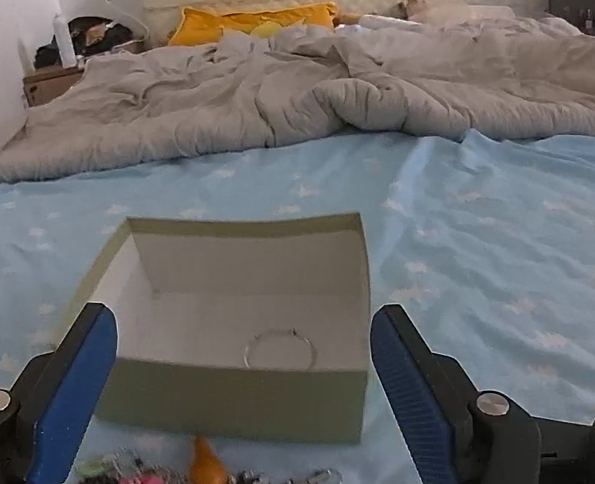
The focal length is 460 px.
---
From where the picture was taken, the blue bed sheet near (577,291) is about 0.447 metres away.
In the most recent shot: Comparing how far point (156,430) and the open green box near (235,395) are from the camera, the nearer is the open green box near (235,395).
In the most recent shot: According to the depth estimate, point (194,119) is 0.782 metres from the camera.
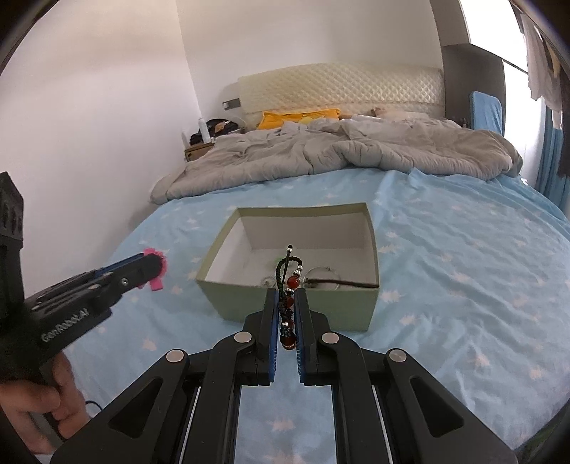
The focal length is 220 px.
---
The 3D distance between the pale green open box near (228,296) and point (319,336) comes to 0.224 metres.
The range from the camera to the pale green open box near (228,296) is 0.283 metres.
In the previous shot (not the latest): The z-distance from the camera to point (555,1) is 1.511 metres.
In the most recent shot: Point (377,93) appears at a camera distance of 1.290 metres.
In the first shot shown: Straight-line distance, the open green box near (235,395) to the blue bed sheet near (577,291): 0.387 metres.
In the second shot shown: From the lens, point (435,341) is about 0.232 metres away.
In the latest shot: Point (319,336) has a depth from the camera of 0.080 metres.
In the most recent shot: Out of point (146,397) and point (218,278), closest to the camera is point (146,397).
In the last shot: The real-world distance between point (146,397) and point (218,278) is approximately 0.297 metres.
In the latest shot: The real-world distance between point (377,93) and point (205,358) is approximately 1.832 metres.
